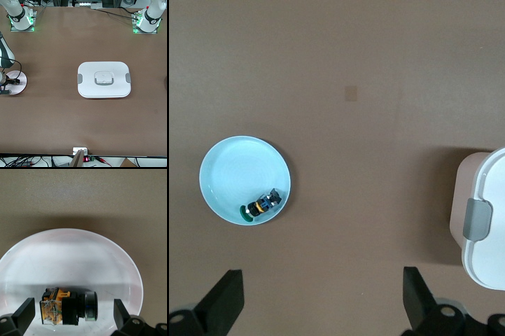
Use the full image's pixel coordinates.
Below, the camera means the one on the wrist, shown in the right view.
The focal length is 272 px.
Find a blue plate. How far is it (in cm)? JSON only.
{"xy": [235, 176], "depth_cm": 55.7}
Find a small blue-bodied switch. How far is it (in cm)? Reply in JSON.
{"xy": [263, 203], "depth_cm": 53.1}
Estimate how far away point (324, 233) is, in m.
0.578
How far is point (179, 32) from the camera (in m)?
0.517
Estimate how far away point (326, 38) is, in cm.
51.6
